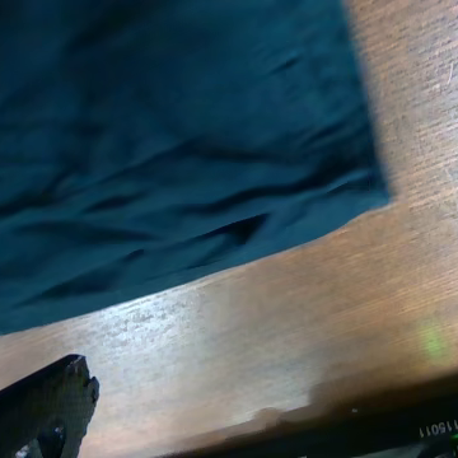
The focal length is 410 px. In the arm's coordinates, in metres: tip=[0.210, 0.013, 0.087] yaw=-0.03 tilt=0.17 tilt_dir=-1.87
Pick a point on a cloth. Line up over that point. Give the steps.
Cloth: pixel (126, 144)
Where the gripper would land: (294, 180)
Gap right in the image ≈ -0.070 m
Gap up in the image ≈ 0.015 m
Image right, in the arm's axes = (cos(yaw), sin(yaw)) = (cos(-0.03), sin(-0.03)) = (1.000, -0.030)
Image up, in the arm's axes = (-sin(yaw), cos(yaw)) = (0.030, 1.000)
Move = gap right × image right + gap up × image up = -0.070 × (1.000, -0.030) + 0.015 × (0.030, 1.000) = (-0.070, 0.017) m
Goal = tip + move = (0.210, 0.013) + (-0.070, 0.017) = (0.140, 0.030) m
Length of the move = √((-0.070)² + 0.017²) = 0.072 m
Lined up before moving (within 0.02 m)? 0.072 ≥ 0.02, so no
